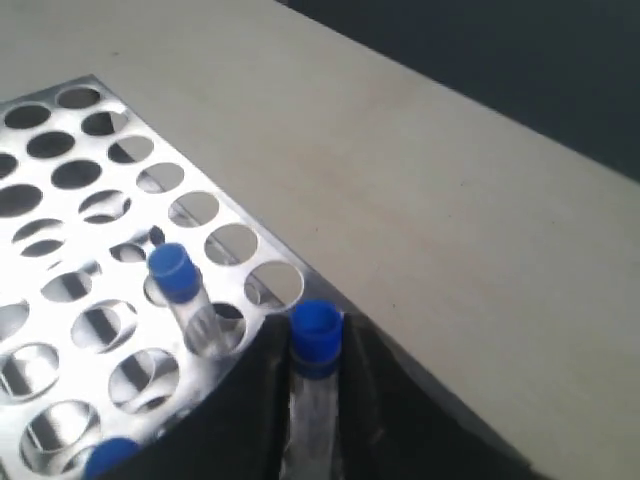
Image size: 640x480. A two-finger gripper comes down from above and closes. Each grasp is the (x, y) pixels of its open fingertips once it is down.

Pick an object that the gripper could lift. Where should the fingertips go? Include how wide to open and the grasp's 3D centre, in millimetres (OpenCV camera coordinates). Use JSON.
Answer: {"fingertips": [[133, 272], [246, 364]], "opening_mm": 54, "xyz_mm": [-42, 31, 158]}

